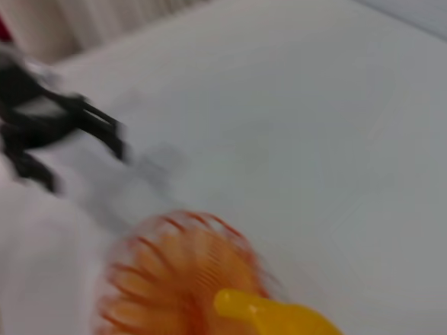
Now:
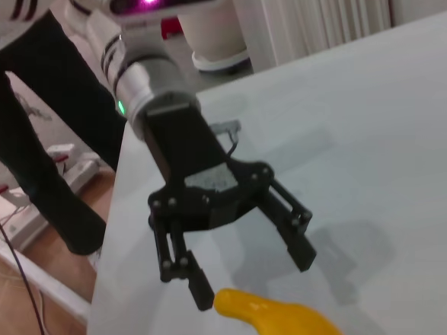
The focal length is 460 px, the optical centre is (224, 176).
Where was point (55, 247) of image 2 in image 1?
out of view
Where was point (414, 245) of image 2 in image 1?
[218, 157]
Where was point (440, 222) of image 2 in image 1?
[234, 140]
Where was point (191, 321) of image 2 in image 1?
[57, 244]
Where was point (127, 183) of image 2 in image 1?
out of view
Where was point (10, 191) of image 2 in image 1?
out of view
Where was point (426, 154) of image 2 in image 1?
[224, 99]
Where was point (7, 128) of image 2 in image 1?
out of view
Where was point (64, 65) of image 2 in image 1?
out of view
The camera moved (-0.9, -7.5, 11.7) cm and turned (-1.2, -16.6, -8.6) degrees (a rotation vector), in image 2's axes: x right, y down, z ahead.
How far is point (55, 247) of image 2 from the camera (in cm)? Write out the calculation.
Match in image 1: out of view, so can't triangulate
Depth by eye ≈ 196.2 cm
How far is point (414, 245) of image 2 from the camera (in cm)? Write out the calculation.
Match in image 1: (218, 157)
Lens distortion: small
Without the rotation = (218, 157) rotated by (1.2, 16.6, 8.6) degrees = (358, 156)
Shift in y = 156 - 245 = -89 px
Pixels from centre = 156 - 176 = -20 px
Depth = (focal length * move down - pixels from centre * move ahead) / shift = (460 * (-7.5) - (-20) * 11.7) / (-89) = (-3450 - (-234)) / (-89) = -3216 / (-89) = 36.1 cm
